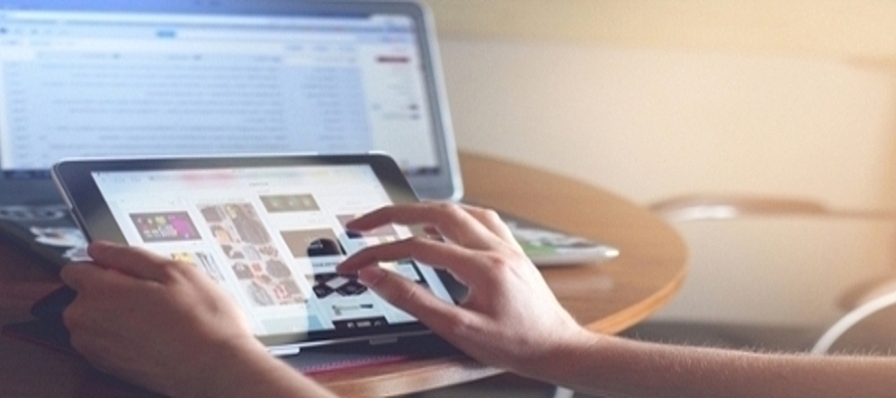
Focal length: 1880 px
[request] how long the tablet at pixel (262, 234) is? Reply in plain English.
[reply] close to 0.270 metres
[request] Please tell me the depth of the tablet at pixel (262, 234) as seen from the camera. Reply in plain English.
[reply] I'd estimate 1.199 metres.
